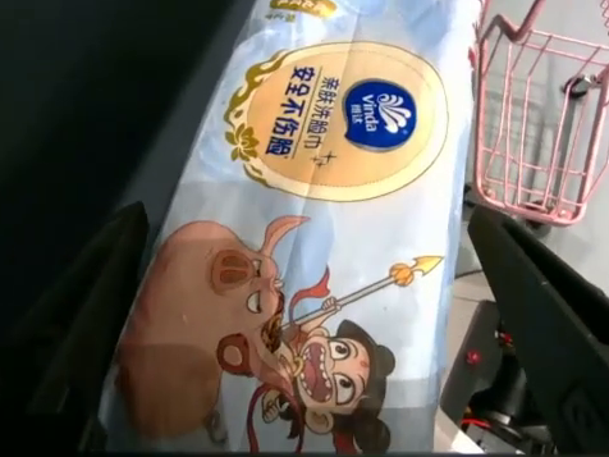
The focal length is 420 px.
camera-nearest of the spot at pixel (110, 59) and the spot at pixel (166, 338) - the spot at pixel (166, 338)
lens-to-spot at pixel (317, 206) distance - 0.104 meters
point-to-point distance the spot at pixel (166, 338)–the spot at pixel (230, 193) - 0.039 meters
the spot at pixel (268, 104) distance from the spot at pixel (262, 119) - 0.005 meters
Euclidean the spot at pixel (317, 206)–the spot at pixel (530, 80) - 1.499 meters
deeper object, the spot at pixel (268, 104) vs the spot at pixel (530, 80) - the spot at pixel (530, 80)
